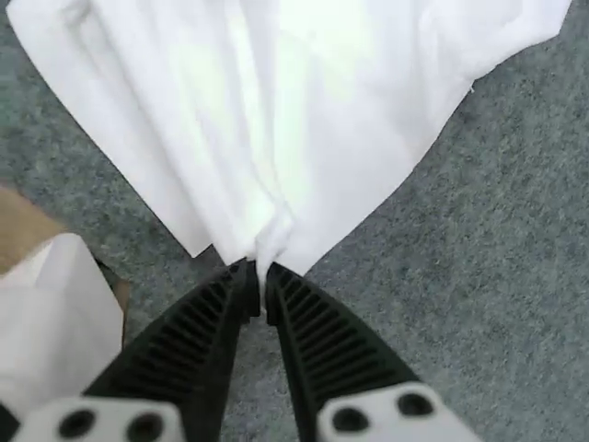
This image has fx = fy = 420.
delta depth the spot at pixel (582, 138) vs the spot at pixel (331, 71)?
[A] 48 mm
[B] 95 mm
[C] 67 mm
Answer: C
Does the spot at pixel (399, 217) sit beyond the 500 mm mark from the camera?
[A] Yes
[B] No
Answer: B
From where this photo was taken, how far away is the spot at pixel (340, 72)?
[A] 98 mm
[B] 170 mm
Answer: B
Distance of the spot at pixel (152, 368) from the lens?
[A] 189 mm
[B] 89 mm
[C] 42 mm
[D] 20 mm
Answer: B
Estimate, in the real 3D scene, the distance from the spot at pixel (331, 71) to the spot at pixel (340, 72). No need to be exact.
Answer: 4 mm
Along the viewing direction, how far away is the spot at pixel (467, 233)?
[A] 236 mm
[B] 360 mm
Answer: A
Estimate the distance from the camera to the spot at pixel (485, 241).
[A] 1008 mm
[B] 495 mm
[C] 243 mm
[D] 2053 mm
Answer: C
